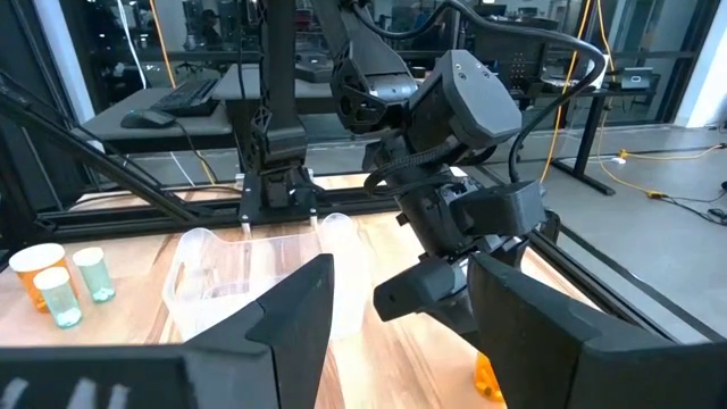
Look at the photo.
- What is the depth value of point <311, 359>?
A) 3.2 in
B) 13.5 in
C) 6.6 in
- A)
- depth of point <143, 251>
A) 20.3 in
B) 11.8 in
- A)
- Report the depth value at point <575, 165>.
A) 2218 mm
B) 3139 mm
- B)
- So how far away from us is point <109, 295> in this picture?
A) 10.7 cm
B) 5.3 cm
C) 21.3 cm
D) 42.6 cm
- D)
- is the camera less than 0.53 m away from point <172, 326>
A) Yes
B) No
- A)
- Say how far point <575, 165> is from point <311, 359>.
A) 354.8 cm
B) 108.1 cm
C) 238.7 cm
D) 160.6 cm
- A)
